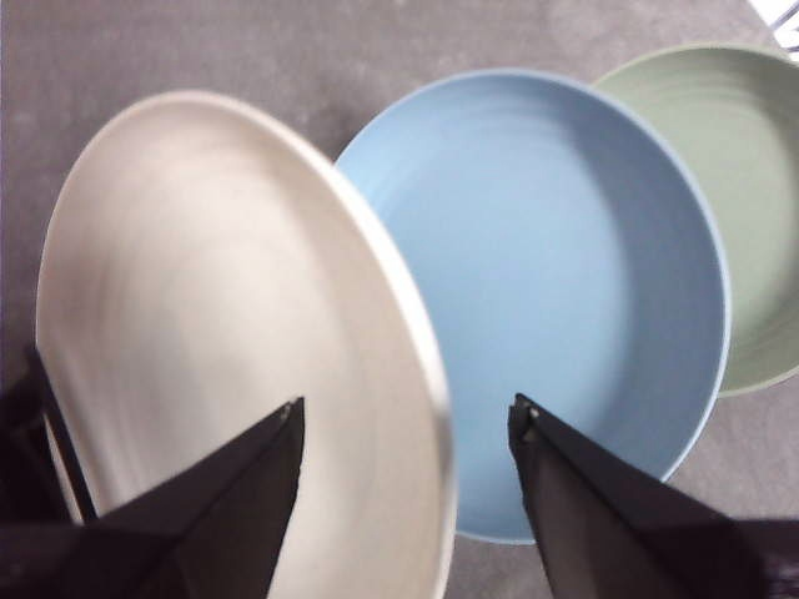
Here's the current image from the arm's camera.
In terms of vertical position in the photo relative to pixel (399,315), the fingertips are further down.
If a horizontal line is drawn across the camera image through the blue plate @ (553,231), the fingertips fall below it.
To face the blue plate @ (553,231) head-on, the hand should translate 6.1 centimeters right and 1.3 centimeters up.
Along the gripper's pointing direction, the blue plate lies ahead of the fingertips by 13.4 centimeters.
